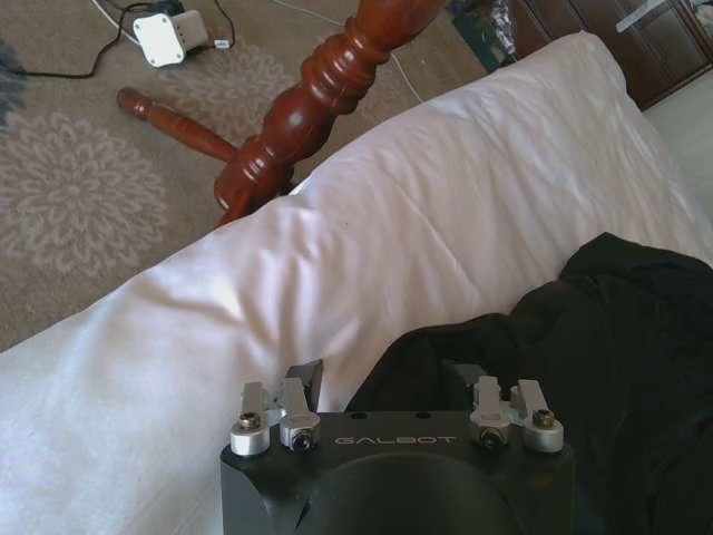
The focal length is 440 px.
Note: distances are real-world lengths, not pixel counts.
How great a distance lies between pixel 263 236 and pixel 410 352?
0.347 feet

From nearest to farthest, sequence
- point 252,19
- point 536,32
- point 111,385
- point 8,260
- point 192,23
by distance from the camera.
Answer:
1. point 111,385
2. point 8,260
3. point 192,23
4. point 252,19
5. point 536,32

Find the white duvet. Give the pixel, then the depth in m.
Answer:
(334, 256), 0.255 m

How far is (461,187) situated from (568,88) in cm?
63.4

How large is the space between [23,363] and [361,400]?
0.146m

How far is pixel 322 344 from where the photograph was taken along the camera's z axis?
0.753 ft

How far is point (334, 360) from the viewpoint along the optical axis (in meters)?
0.232

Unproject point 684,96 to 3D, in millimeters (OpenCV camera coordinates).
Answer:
(2130, -1157, 2850)

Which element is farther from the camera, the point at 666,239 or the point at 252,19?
the point at 252,19

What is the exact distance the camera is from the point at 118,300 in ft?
0.668

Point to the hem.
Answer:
(602, 334)

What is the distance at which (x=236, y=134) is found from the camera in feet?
3.665

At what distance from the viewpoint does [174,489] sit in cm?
16.2

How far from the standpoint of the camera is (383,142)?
14.62 inches

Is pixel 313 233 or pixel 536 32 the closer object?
pixel 313 233

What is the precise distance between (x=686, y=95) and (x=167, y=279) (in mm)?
3640

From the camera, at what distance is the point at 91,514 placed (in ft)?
0.489

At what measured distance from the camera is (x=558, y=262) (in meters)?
0.483

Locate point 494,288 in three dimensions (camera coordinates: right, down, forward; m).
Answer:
(0.110, 0.012, 0.356)
